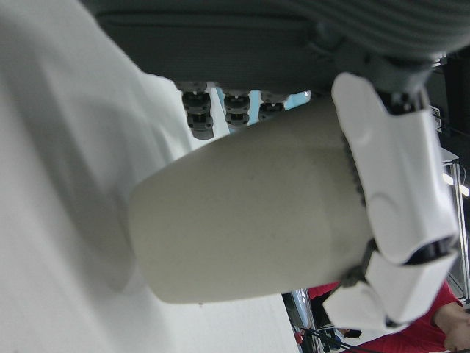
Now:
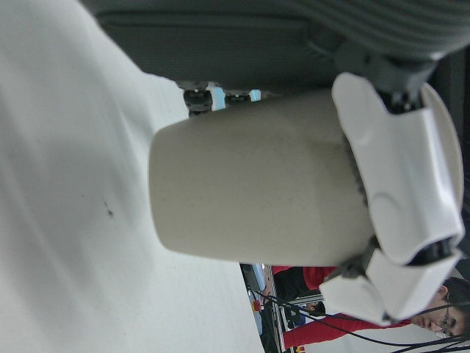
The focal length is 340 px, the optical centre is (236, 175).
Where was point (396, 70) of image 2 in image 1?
on the gripper
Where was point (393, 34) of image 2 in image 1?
on the gripper
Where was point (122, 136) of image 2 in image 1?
hidden
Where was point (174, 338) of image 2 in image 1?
out of view
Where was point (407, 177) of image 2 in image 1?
moved
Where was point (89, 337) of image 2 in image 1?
out of view
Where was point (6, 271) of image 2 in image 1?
out of view
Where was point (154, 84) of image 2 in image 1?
hidden
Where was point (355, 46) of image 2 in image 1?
on the gripper
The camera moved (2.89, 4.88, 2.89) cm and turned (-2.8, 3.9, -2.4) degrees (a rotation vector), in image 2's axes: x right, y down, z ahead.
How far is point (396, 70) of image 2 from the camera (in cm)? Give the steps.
Same point in image 1: it moves with the camera, so can't triangulate
Depth ≈ 6.8 cm
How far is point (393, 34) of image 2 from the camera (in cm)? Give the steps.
Same point in image 1: it moves with the camera, so can't triangulate
Depth ≈ 6.1 cm
